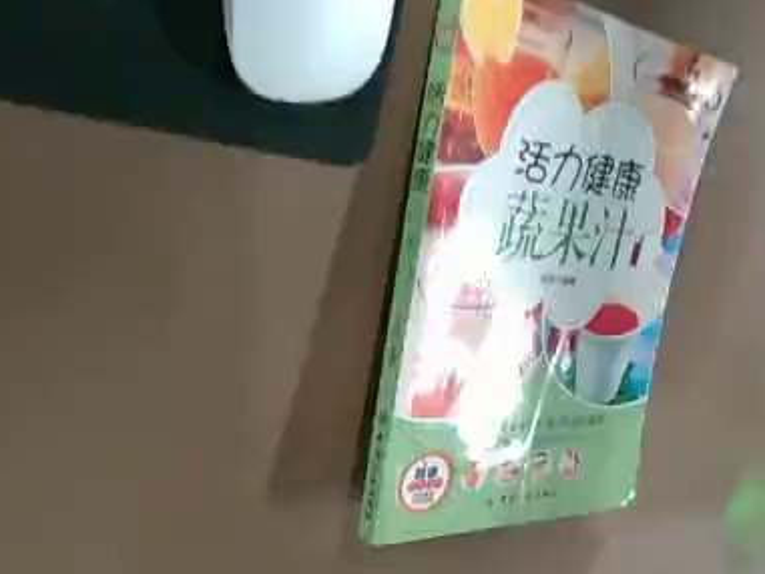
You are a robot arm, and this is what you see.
[INFO] the book estimated length: 239 mm
[INFO] distance camera to the book: 342 mm
